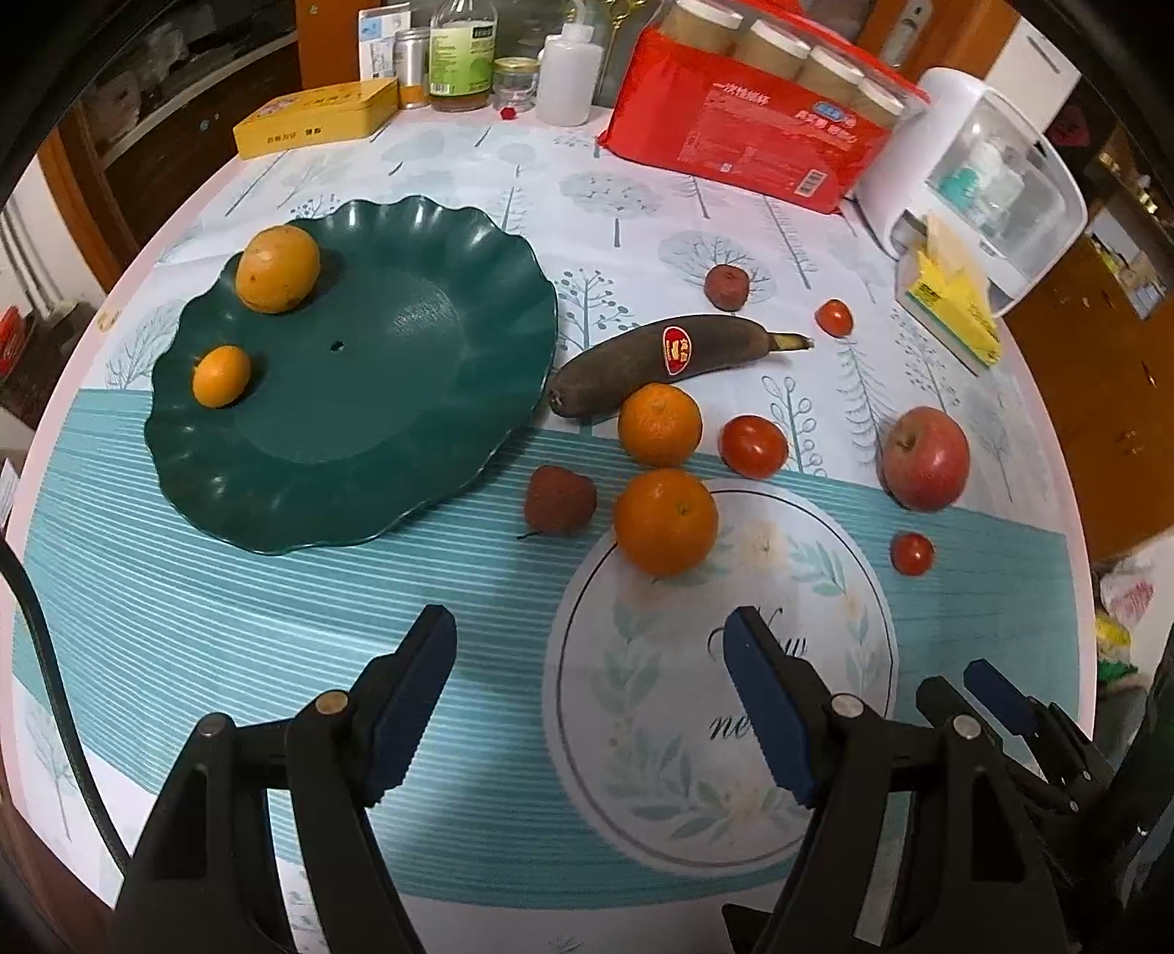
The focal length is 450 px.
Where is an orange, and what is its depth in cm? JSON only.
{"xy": [666, 514], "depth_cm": 17.8}
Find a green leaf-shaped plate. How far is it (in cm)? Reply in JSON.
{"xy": [385, 392], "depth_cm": 20.8}
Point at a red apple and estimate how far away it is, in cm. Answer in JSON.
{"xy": [927, 452], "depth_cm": 20.6}
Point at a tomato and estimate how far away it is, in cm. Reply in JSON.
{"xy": [752, 445], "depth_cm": 21.3}
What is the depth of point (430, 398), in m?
0.211
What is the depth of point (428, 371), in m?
0.216
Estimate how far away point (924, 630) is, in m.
0.220
